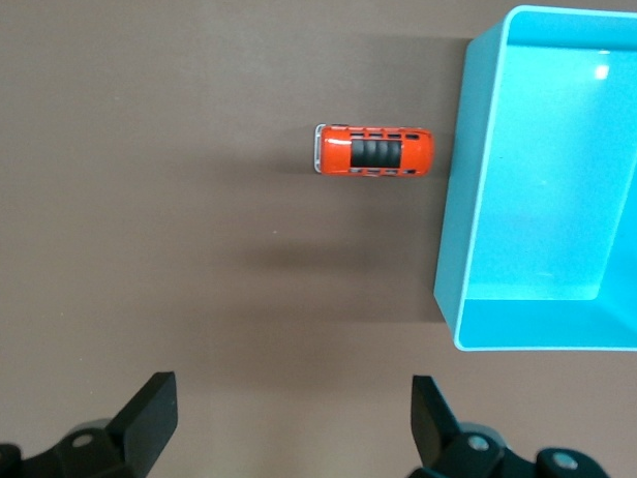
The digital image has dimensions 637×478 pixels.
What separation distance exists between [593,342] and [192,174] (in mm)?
474

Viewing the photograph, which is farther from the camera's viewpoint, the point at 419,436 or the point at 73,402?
the point at 73,402

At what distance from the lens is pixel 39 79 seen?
40.7 centimetres

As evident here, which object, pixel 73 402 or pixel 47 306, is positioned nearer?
pixel 47 306

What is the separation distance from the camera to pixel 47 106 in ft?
1.362

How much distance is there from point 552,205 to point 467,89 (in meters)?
0.183

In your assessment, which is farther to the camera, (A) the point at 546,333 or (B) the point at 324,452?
(B) the point at 324,452

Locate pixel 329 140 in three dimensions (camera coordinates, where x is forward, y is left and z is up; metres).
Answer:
(0.383, -0.010, 0.094)

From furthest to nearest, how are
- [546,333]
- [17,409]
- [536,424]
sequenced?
[536,424] → [17,409] → [546,333]

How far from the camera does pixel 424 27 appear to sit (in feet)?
1.334

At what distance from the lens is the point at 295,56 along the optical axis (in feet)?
1.347

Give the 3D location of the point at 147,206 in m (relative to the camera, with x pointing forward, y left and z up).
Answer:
(0.452, 0.193, 0.037)

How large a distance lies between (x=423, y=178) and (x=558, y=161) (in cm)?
15.9

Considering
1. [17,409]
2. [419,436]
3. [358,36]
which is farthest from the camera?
[17,409]

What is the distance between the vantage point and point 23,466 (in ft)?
0.343

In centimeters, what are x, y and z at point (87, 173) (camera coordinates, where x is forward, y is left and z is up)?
(43.8, 25.3, 7.2)

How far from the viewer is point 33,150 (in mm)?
428

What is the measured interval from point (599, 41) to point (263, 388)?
1.811ft

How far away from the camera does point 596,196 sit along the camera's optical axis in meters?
0.468

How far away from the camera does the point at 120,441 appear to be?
113 millimetres

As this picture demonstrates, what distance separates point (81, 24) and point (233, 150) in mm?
187

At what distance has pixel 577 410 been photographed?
0.570 m

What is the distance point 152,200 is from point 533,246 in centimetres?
45.4
